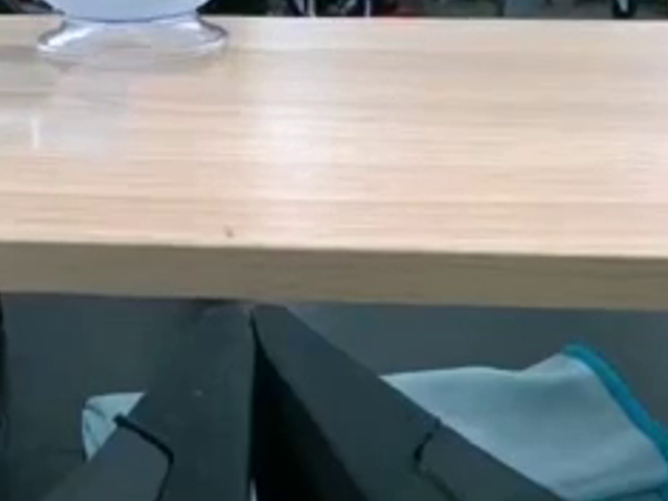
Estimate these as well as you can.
[INFO] estimated 3D distance, the pale blue-white cloth seen at column 535, row 439 to the spot at pixel column 166, row 254: 21.8 cm
[INFO] depth at the pale blue-white cloth seen at column 535, row 439: 36.2 cm
[INFO] the spot at pixel column 376, row 83 or the spot at pixel column 558, row 203 in front: The spot at pixel column 558, row 203
[INFO] distance camera to the spot at pixel column 532, row 112: 26.9 cm
[INFO] z offset the spot at pixel column 166, row 254 from the spot at pixel column 152, row 468: 11.8 cm
[INFO] est. distance the spot at pixel column 376, row 83 to the spot at pixel column 152, row 468: 23.0 cm
[INFO] the spot at pixel column 1, row 343 depth estimate: 40.0 cm
